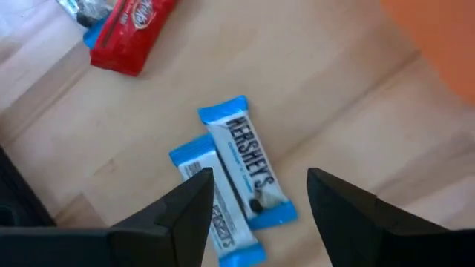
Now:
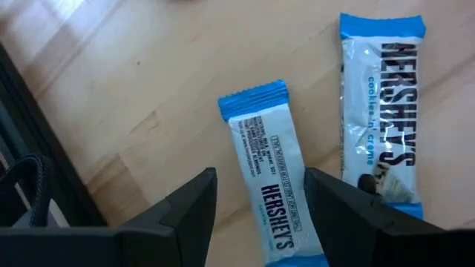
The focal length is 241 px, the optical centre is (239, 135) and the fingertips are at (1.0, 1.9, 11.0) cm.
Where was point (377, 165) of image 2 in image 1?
[255, 190]
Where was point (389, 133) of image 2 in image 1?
[253, 170]
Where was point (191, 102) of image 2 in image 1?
[141, 153]
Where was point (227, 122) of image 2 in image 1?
[177, 166]
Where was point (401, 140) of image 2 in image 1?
[261, 171]
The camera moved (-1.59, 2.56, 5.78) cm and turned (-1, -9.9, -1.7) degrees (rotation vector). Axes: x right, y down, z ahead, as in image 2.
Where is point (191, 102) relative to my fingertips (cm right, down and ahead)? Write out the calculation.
Same point in image 1: (141, 153)
Lens distortion: small
With the camera's turn undone = (141, 153) rotated by (1, 9.9, 1.7) degrees = (186, 146)
Disparity in y = 146 − 102 = 44 px
Pixels from centre = 146 − 135 = 11 px
Depth = (focal length × move down − pixels from centre × move ahead) / disparity = (241 × 2.56 − 11 × 5.78) / 44 = (616.96 − 63.58) / 44 = 553.38 / 44 = 12.6 cm
Right of the camera = (x − centre x) × depth / focal length = (191 − 239) × 12.6 / 241 = -2.5 cm
Down from the camera = (y − centre y) × depth / focal length = (102 − 135) × 12.6 / 241 = -1.7 cm
Offset = (right, down, depth) − fingertips = (-2.5, -1.7, 12.6) − (1.0, 1.9, 11.0) = (-3.5, -3.6, 1.6) cm
Is that point where the fingertips would close? no
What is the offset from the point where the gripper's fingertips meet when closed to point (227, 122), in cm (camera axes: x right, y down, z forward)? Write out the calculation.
Same point in image 1: (177, 166)
Lens distortion: small
With the camera's turn undone = (177, 166) rotated by (1, 9.9, 1.7) degrees = (219, 160)
Disparity in y = 160 − 122 = 38 px
Pixels from centre = 160 − 135 = 25 px
Depth = (focal length × move down − pixels from centre × move ahead) / disparity = (241 × 2.56 − 25 × 5.78) / 38 = (616.96 − 144.5) / 38 = 472.46 / 38 = 12.4 cm
Right of the camera = (x − centre x) × depth / focal length = (227 − 239) × 12.4 / 241 = -0.6 cm
Down from the camera = (y − centre y) × depth / focal length = (122 − 135) × 12.4 / 241 = -0.7 cm
Offset = (right, down, depth) − fingertips = (-0.6, -0.7, 12.4) − (1.0, 1.9, 11.0) = (-1.6, -2.6, 1.4) cm
Is that point where the fingertips would close? no
